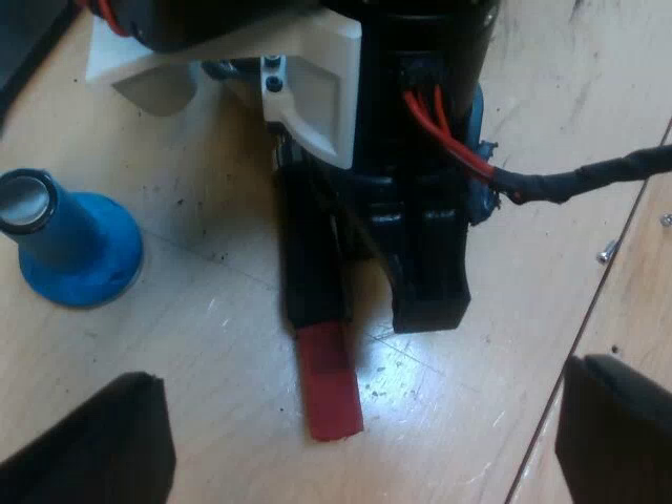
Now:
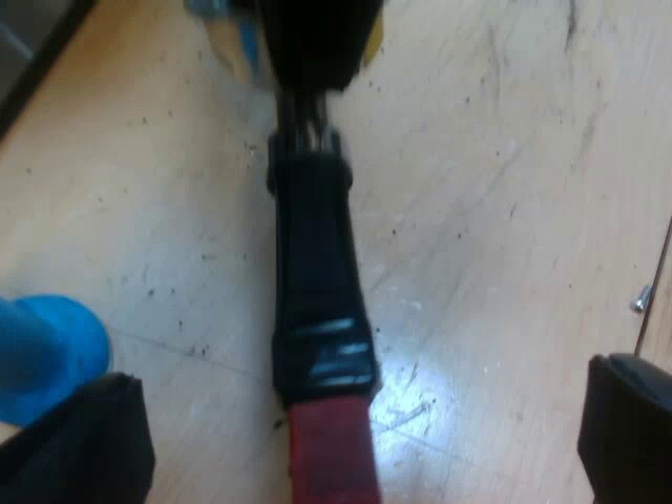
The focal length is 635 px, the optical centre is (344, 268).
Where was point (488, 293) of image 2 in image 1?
[475, 233]
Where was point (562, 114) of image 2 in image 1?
[560, 80]
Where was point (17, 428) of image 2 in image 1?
[58, 305]
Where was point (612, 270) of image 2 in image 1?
[585, 224]
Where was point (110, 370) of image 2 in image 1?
[142, 264]
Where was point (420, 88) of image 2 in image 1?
hidden
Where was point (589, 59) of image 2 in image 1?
[592, 31]
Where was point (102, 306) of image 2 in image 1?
[136, 209]
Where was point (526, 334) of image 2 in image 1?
[503, 271]
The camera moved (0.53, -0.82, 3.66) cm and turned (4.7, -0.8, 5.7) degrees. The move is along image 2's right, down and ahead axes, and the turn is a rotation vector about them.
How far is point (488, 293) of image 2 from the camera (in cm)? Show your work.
In image 1: (475, 233)
Lens distortion: small
Without the rotation = (475, 233) rotated by (-4.7, 0.8, -5.7) degrees = (482, 272)
Shift in y = 272 - 293 = -21 px
Pixels from centre = 272 - 268 = 4 px
Depth = (focal length · move down - pixels from centre · move ahead) / shift = (635 · (-0.82) - 4 · 3.66) / (-21) = (-520.7 - 14.64) / (-21) = -535.34 / (-21) = 25.5 cm
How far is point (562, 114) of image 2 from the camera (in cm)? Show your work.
In image 1: (560, 80)
Lens distortion: small
Without the rotation = (560, 80) rotated by (-4.7, 0.8, -5.7) degrees = (548, 114)
Shift in x = 548 - 562 = -14 px
Pixels from centre = 548 - 344 = 204 px
Depth = (focal length · move right - pixels from centre · move ahead) / shift = (635 · 0.53 - 204 · 3.66) / (-14) = (336.55 - 746.64) / (-14) = -410.09 / (-14) = 29.3 cm
